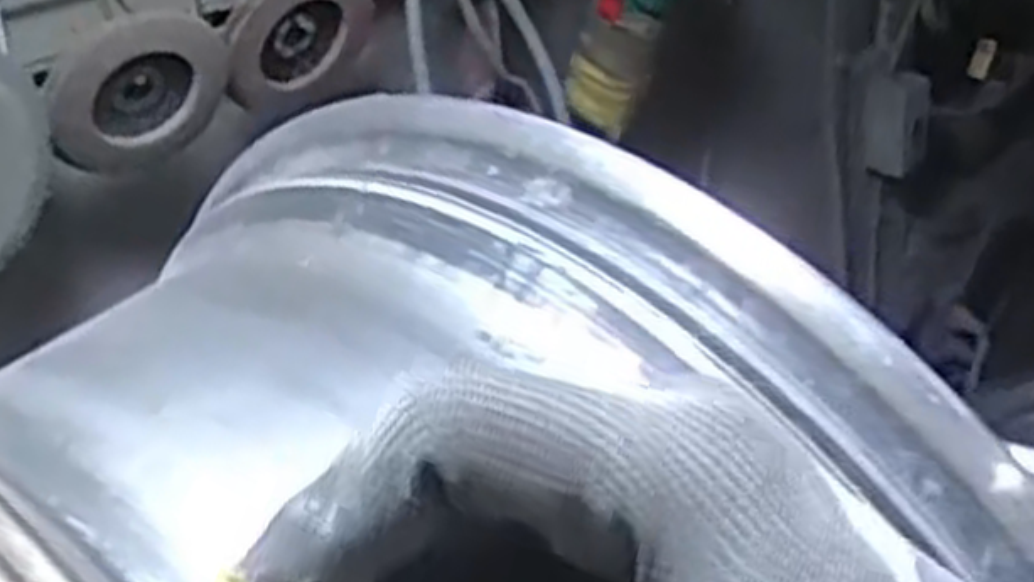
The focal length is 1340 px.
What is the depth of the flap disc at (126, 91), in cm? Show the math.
Edge pixels: (45, 91), (225, 91)
Actual size ~ 9.0 cm
Size in pixels = 225 - 45 = 180 px
Depth = focal length * actual size / size in pixels = 1340 * 9.0 / 180 = 67.0 cm
